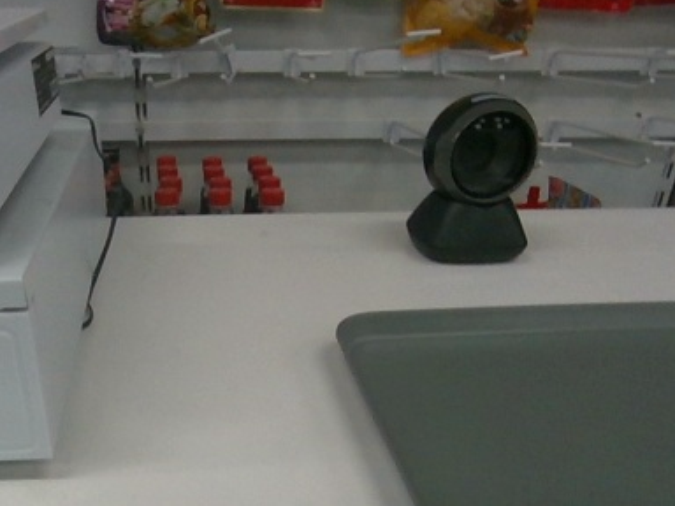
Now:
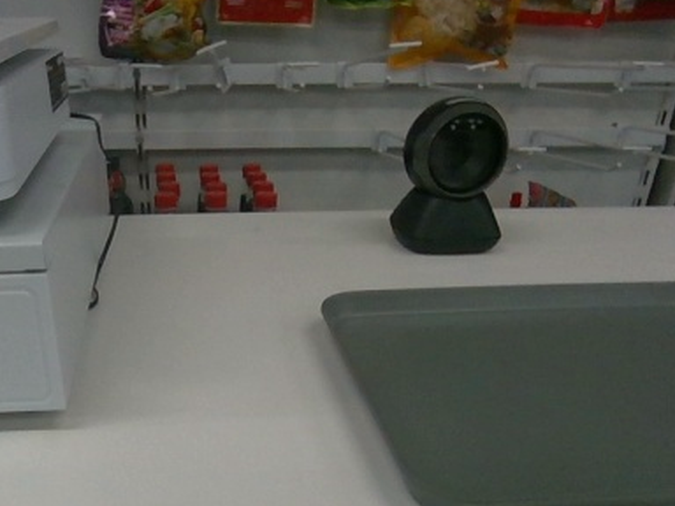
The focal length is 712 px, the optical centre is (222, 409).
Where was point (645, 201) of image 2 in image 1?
[669, 195]
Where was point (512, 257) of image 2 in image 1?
[539, 267]
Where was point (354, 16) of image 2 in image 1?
[366, 0]
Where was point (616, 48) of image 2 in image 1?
[642, 34]
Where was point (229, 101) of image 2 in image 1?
[234, 89]
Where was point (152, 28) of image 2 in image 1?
[152, 14]
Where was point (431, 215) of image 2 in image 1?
[452, 221]
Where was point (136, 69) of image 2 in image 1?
[135, 58]
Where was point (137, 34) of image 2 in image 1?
[137, 19]
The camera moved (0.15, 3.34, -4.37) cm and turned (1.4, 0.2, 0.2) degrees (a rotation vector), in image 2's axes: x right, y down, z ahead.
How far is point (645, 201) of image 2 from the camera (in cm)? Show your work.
In image 1: (669, 195)
Lens distortion: too large to triangulate
Depth by eye ≈ 129.9 cm
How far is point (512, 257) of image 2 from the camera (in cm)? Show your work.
In image 1: (539, 267)
Lens distortion: small
With the camera's turn undone = (539, 267) rotated by (-1.4, -0.2, -0.2) degrees = (534, 284)
Shift in y = 284 − 257 = 27 px
Pixels from centre = 284 − 409 = -125 px
Depth = (focal length × move down − pixels from centre × move ahead) / shift = (712 × 3.34 − (-125) × (-4.37)) / 27 = (2378.08 − 546.25) / 27 = 1831.83 / 27 = 67.8 cm
